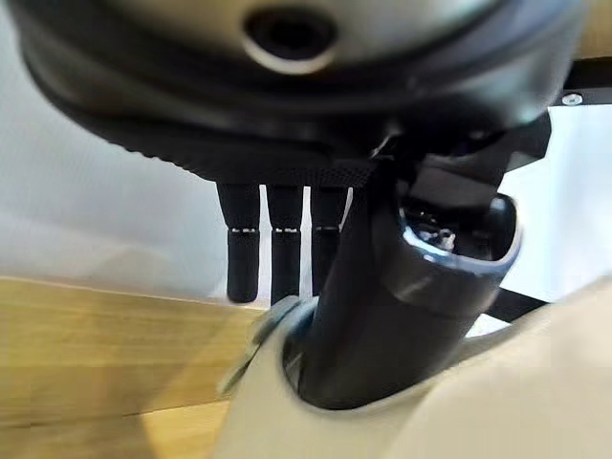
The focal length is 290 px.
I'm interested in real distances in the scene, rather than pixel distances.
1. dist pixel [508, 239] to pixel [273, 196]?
10.9 cm
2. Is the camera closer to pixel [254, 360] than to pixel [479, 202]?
No
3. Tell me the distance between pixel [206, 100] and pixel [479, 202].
5.9 cm
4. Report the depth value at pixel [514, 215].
6.1 cm
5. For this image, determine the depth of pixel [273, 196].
14.6 cm
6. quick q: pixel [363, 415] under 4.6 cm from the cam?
No
